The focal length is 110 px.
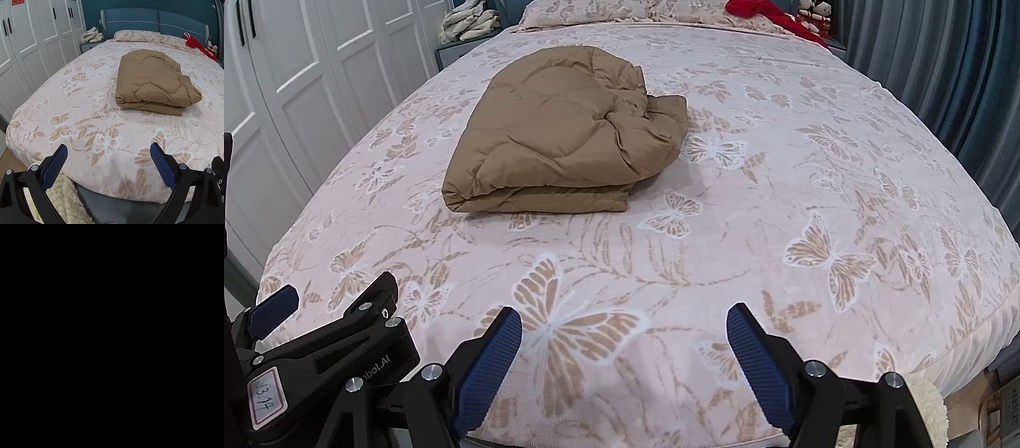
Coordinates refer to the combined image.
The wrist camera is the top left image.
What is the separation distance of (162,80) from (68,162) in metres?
0.338

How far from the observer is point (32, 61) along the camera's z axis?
34.56 inches

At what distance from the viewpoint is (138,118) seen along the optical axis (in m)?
0.310

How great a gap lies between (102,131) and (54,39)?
1.544m

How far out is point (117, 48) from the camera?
96.4cm

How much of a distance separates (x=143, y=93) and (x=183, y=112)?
17.5 centimetres

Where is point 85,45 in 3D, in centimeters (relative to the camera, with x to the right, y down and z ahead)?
(-49.5, -122.9, 166.7)

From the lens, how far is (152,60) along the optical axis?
13.84 inches

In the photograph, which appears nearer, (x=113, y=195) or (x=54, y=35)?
(x=113, y=195)

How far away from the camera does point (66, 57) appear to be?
1440mm

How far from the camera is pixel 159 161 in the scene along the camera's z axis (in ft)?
0.291

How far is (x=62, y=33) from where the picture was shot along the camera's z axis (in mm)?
1180

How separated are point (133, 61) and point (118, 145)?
0.998 ft

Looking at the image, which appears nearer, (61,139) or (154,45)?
(61,139)

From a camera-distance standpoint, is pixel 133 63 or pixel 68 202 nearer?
pixel 68 202

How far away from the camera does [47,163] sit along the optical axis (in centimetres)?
7.1

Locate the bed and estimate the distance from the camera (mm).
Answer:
[74,110], 357 mm

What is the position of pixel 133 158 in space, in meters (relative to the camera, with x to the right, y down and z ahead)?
(0.051, 0.107, 0.228)

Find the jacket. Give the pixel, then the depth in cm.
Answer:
[152, 81], 27.7 cm
